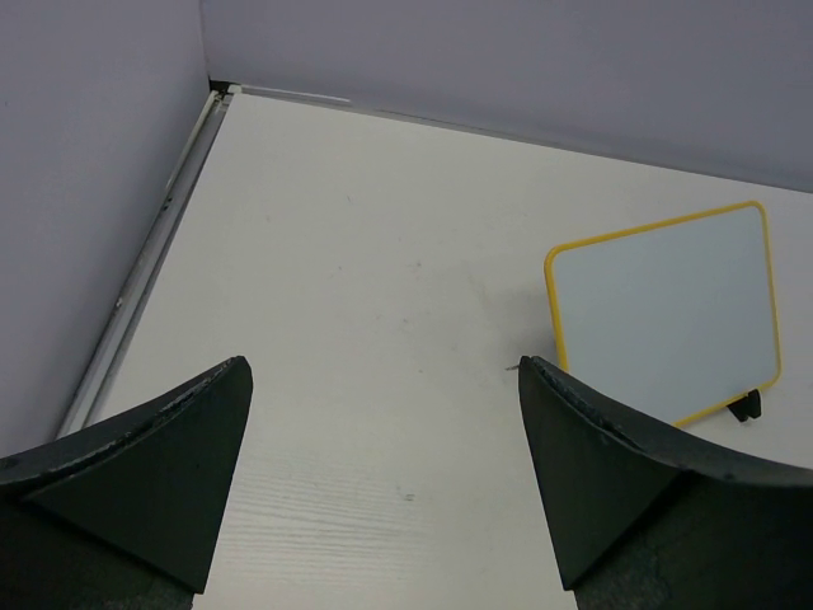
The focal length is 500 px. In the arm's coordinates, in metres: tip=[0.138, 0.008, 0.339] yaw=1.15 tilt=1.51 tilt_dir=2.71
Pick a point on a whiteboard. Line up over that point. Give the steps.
Whiteboard: at (665, 305)
Spot straight below the gripper: (331, 559)
Error right in the image ≈ 0.304 m
Error up in the image ≈ 0.224 m
Image right, in the arm's axes = (cos(yaw), sin(yaw)) = (cos(1.15), sin(1.15)) = (0.408, 0.913)
Image up, in the arm's axes = (-sin(yaw), cos(yaw)) = (-0.913, 0.408)
Move = error right · image right + error up · image up = 0.304 · (0.408, 0.913) + 0.224 · (-0.913, 0.408) = (-0.080, 0.369) m
Goal = tip + move = (0.138, 0.008) + (-0.080, 0.369) = (0.058, 0.377) m
Length of the move = √((-0.080)² + 0.369²) = 0.378 m
Lined up before the move (within 0.02 m)? 0.378 ≥ 0.02, so no
